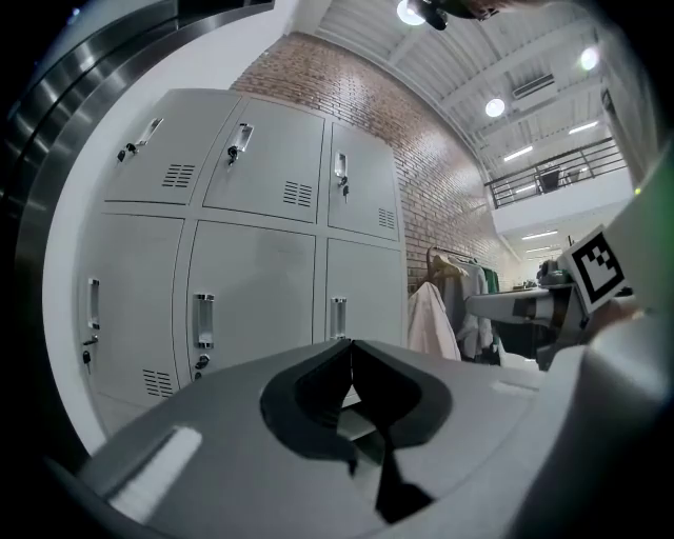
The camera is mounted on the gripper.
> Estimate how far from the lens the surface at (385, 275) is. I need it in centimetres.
43.0
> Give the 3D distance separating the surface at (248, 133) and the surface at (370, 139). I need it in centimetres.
43.7
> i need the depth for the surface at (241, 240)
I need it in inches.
10.5
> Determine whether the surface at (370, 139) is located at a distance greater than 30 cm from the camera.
Yes
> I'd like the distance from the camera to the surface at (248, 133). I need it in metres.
0.287
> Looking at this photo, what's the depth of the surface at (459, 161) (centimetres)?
176.7
